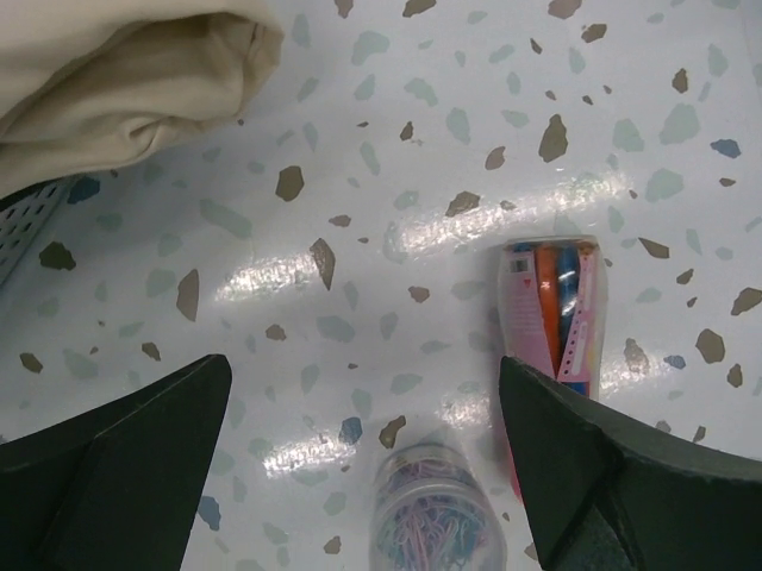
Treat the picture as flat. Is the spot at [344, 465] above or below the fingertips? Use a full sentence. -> The spot at [344, 465] appears below the fingertips in the picture.
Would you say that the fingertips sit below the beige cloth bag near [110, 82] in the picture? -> Yes.
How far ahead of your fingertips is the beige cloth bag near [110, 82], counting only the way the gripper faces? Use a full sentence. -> Depth-wise, along the approach, the beige cloth bag near [110, 82] lies in front of the fingers by 4.5 centimeters.
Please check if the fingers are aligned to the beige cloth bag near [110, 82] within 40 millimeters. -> No.
